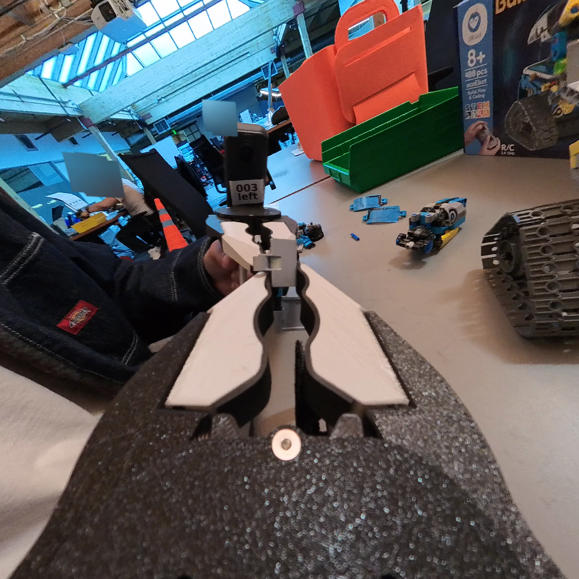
Query: Is the dark tracked vehicle model near [532, 266] less than 30 centimetres out from the lens? Yes or no?
Result: Yes.
Query: Is the green plastic bin near [392, 140] less than 80 centimetres out from the lens? Yes or no?
Result: Yes.
Query: Is point [69, 49] less than 300 centimetres out from the lens? Yes or no?
Result: No.
Query: Is point [3, 299] less than 40 centimetres out from the lens? Yes or no?
Result: Yes.
Query: Is point [383, 211] less than 70 centimetres out from the lens? Yes or no?
Result: Yes.
Query: Is point [446, 146] less than 20 centimetres out from the lens? Yes or no?
Result: No.
